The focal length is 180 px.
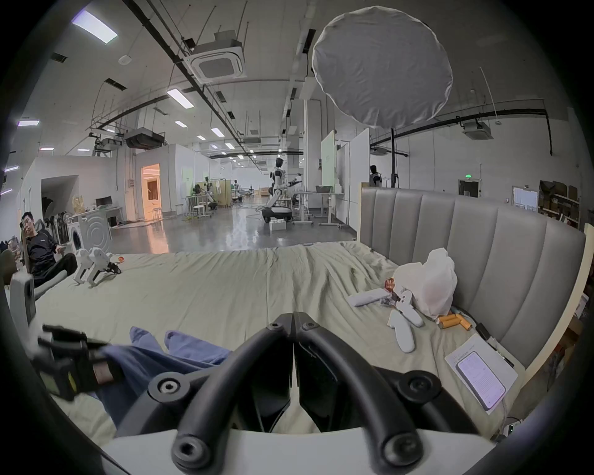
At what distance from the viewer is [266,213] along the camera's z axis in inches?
158.27

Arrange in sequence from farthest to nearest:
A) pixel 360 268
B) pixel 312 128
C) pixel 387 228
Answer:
pixel 312 128, pixel 387 228, pixel 360 268

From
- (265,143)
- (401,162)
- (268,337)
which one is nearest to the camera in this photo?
(268,337)

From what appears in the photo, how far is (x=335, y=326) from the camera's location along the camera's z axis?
419 millimetres

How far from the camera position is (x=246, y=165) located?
6702 millimetres

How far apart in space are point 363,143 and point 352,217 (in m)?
1.403

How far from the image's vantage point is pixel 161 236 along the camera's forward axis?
345.7 cm

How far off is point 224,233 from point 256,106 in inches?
227.12

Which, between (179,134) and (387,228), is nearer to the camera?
(387,228)

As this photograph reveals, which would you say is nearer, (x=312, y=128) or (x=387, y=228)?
(x=387, y=228)

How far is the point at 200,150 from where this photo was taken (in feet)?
21.259

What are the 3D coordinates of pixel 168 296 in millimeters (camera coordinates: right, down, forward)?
(-473, 214, 509)

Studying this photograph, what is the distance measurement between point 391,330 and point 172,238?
417.8 cm

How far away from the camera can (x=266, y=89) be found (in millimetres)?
4818

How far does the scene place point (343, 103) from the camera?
2.911 feet

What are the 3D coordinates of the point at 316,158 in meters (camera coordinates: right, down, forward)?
(0.661, -2.661, 5.489)

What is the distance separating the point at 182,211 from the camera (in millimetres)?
5831

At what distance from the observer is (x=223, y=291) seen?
1.888 feet

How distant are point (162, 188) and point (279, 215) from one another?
533.5 cm

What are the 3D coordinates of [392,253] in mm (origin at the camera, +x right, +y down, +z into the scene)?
(451, 73, 751)

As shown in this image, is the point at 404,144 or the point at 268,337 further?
the point at 404,144

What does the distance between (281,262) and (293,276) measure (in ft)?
0.499

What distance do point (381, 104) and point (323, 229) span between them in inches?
109.36
